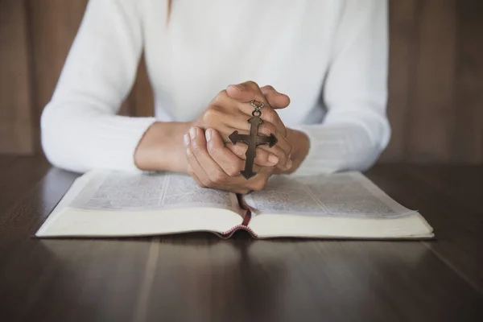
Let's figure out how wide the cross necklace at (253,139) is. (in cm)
4.4

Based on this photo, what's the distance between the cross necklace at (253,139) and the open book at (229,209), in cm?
8.7

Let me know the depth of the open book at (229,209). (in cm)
69.5

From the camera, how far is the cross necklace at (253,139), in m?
0.753

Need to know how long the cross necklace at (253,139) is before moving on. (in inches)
2.8

